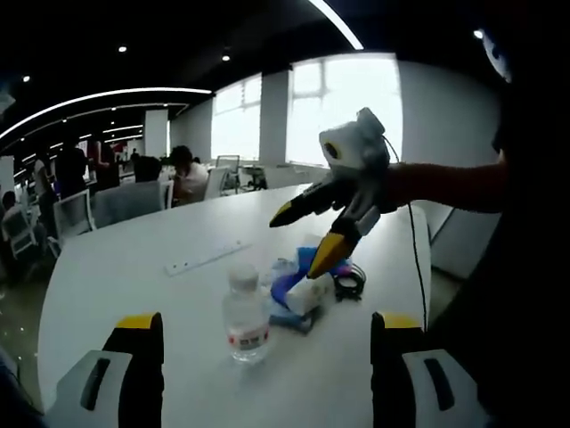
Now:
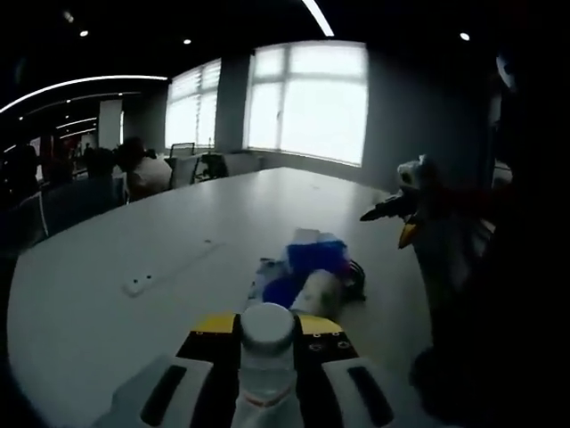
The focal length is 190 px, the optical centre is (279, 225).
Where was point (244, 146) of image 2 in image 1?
[287, 160]
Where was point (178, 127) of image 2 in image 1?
[224, 139]
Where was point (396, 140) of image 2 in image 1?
[431, 154]
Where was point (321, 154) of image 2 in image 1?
hidden
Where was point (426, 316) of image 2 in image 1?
[418, 324]
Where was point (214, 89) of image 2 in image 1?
[257, 103]
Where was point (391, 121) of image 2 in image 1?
[425, 135]
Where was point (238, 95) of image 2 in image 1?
[279, 110]
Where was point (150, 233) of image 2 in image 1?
[192, 232]
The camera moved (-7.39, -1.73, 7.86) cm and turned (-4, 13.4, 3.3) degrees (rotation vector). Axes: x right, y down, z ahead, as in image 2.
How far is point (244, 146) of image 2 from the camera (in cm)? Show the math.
Same point in image 1: (287, 160)
Lens distortion: small
With the camera's turn undone = (287, 160) rotated by (4, -13.4, -3.3) degrees = (237, 144)
Parallax in x = 237 − 244 = -7 px, too small to triangulate
Depth by eye ≈ 266.6 cm
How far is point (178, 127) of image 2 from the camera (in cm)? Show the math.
Same point in image 1: (224, 139)
Lens distortion: too large to triangulate
Depth by eye ≈ 328.8 cm
